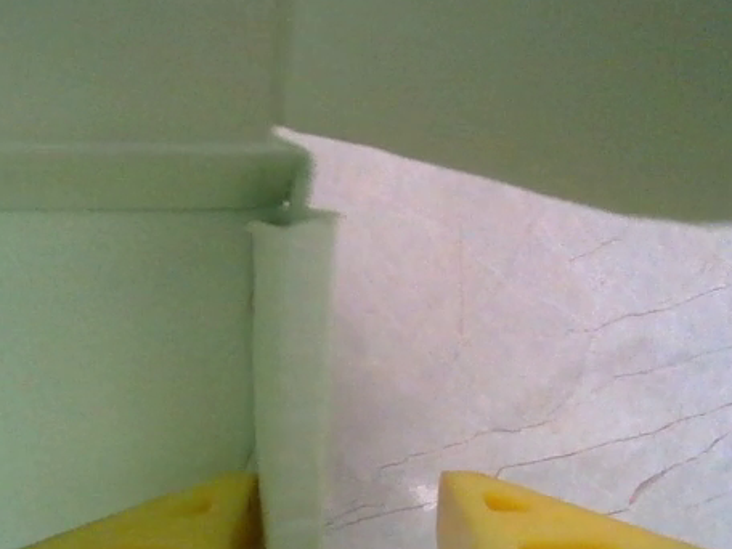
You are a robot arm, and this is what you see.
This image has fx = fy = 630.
Query: From fingertips to the pale sage-green thin-card paper box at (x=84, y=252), what's the distance?
(1) 13 millimeters
(2) 28 millimeters
(3) 58 millimeters
Result: (3)
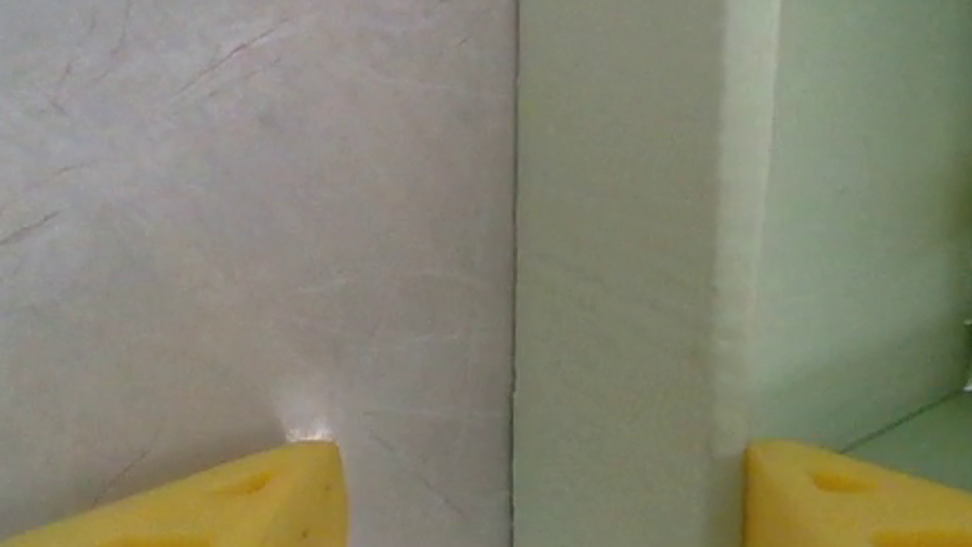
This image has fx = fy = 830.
Query: From fingertips to the pale sage-green thin-card paper box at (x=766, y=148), what's the distance?
(1) 45 millimeters
(2) 29 millimeters
Result: (1)
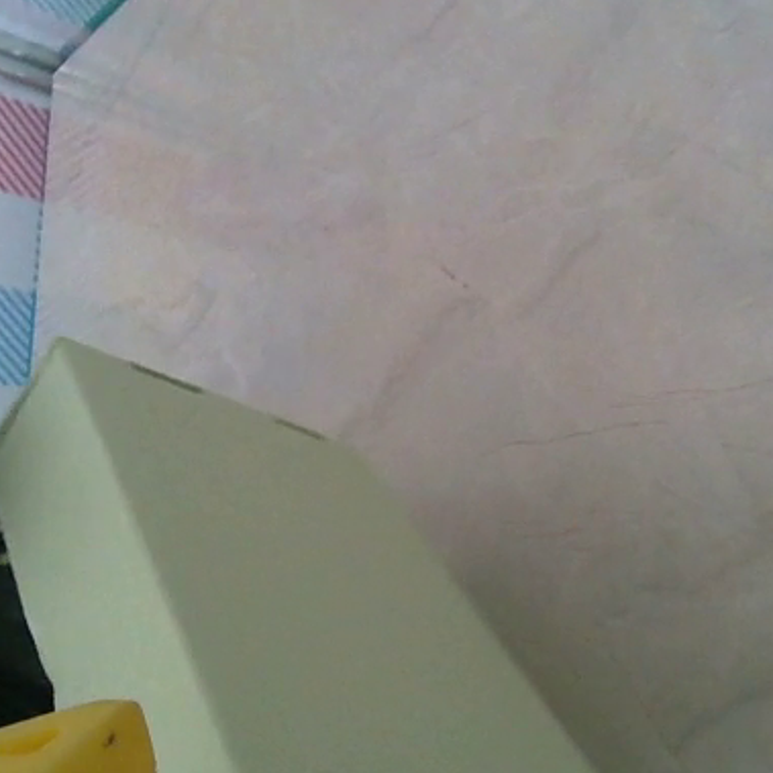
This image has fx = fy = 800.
Query: From fingertips to the box at (x=221, y=572), what's the distance?
(1) 36 millimeters
(2) 72 millimeters
Result: (2)
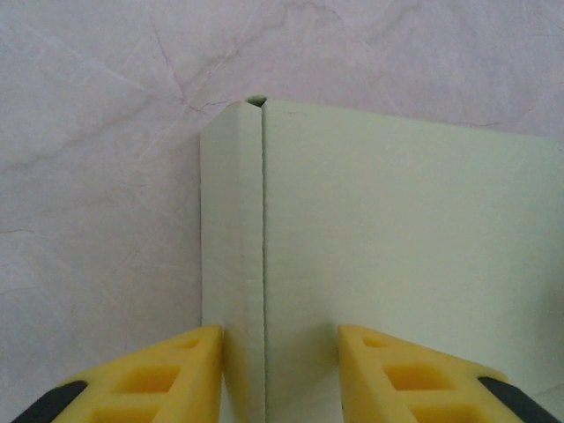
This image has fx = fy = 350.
Query: From fingertips to the pale sage-green thin-card paper box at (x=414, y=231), what's the distance?
(1) 107 millimeters
(2) 52 millimeters
Result: (2)
